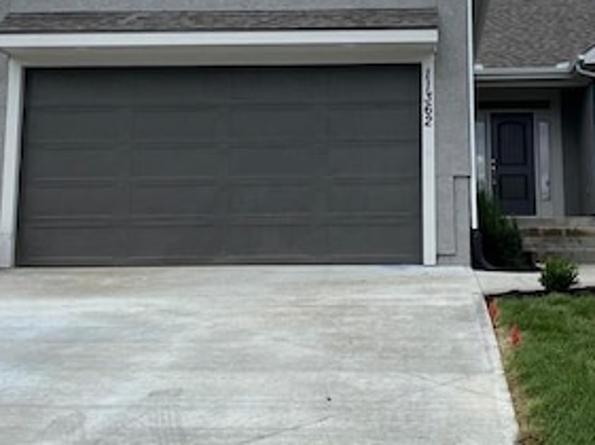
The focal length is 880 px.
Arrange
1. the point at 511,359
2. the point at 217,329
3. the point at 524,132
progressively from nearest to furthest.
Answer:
the point at 511,359 < the point at 217,329 < the point at 524,132

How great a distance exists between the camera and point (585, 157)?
16.2 meters

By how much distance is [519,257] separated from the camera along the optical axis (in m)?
12.1

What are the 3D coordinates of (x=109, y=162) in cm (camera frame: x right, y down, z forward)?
(-247, -82, 1186)

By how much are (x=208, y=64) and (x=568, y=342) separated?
6.61 m

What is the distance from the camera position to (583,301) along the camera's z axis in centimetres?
845

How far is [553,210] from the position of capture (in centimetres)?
1683

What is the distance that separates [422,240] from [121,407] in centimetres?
619

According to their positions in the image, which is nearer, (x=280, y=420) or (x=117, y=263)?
(x=280, y=420)

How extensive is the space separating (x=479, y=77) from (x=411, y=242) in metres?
5.62

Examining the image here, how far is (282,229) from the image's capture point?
11500 mm

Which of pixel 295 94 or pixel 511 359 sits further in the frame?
pixel 295 94

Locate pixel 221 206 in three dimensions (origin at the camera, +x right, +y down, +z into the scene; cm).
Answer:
(-97, -22, 1163)

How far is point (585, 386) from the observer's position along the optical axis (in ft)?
17.8

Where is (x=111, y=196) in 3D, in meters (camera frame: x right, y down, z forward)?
(-2.42, -0.37, 11.85)

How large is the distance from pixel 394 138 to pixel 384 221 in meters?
1.07

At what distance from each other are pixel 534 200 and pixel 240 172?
24.5ft

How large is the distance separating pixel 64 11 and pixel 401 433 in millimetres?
8785

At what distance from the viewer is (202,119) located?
11.7m

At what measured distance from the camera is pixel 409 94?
1129cm

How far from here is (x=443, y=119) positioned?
11.2 metres

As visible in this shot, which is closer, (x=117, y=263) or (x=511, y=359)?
(x=511, y=359)

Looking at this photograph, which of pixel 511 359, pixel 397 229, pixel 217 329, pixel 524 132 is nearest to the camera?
pixel 511 359
